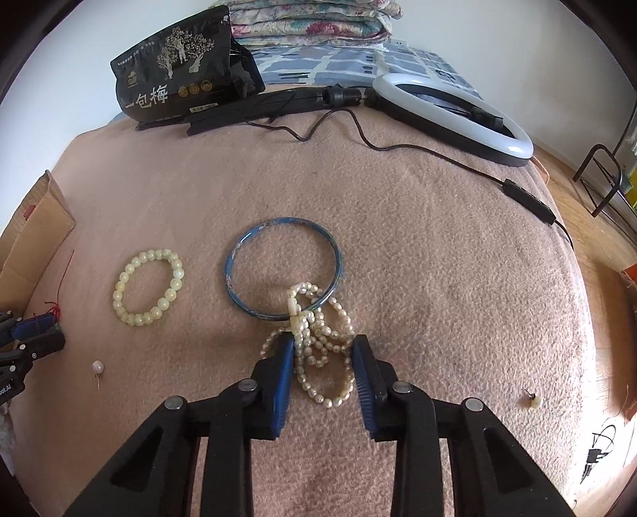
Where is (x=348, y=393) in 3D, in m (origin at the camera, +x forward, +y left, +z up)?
(0.107, -0.014, -0.056)

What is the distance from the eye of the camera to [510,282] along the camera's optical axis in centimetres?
13.4

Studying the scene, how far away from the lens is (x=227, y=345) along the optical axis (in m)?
0.119

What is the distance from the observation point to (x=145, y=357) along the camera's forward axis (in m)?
0.113

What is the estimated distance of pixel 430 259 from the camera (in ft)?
0.470

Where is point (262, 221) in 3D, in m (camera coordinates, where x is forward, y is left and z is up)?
(0.160, 0.039, 0.037)

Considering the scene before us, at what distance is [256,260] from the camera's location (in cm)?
14.4

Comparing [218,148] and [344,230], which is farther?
[218,148]

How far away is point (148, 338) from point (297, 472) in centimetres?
11.4

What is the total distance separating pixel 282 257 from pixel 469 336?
0.395ft

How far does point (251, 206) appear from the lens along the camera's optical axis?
166 mm

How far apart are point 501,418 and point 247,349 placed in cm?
15.0

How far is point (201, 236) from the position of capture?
155 mm

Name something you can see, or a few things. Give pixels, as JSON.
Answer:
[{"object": "blue bangle", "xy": [239, 255]}, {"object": "pearl necklace", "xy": [319, 342]}]

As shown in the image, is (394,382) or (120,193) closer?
(394,382)

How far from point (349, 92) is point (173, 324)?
301mm

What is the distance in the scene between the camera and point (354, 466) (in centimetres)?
9.0

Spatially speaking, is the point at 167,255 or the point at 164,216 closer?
the point at 167,255
